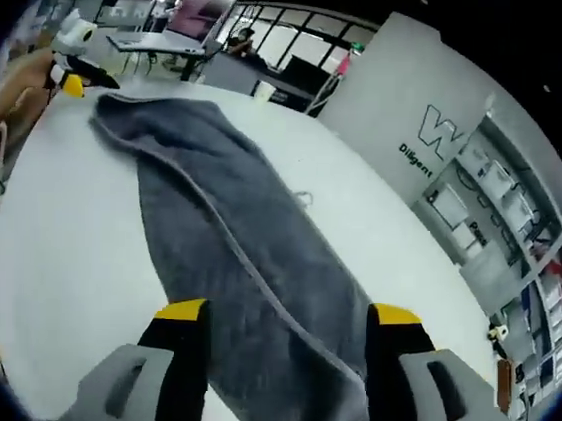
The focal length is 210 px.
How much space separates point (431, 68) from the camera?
1.665m

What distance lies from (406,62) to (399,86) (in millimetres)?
383

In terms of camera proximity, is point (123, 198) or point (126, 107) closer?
point (123, 198)

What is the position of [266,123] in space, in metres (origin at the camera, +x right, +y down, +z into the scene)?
(-0.045, -0.268, 0.613)

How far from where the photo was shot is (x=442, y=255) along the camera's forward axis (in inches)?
26.92

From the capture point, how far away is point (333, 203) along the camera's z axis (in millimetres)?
452

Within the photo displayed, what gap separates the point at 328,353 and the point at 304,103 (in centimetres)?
288.9

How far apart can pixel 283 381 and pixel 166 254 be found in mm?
164

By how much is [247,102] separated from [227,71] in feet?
6.567

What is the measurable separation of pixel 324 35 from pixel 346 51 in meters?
0.666

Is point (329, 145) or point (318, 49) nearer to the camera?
point (329, 145)

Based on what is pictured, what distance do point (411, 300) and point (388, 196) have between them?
506 mm

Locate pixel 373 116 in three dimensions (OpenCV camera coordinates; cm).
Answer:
(118.6, -120.3, 233.5)

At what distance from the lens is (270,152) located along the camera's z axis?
0.475m

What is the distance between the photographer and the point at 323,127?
1.039 metres

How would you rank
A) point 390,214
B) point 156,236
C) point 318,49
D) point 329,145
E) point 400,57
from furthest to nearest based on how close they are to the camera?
point 318,49 > point 400,57 > point 329,145 > point 390,214 > point 156,236

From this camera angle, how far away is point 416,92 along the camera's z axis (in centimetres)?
191.4

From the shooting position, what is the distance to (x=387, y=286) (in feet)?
1.107

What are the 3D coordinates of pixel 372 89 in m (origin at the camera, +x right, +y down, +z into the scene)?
(1.178, -1.555, 2.213)

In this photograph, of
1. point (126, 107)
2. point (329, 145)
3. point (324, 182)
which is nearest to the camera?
point (126, 107)

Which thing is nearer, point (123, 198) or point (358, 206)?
point (123, 198)

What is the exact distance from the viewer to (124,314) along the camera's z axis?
12.4cm

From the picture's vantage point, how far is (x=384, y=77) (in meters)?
2.069
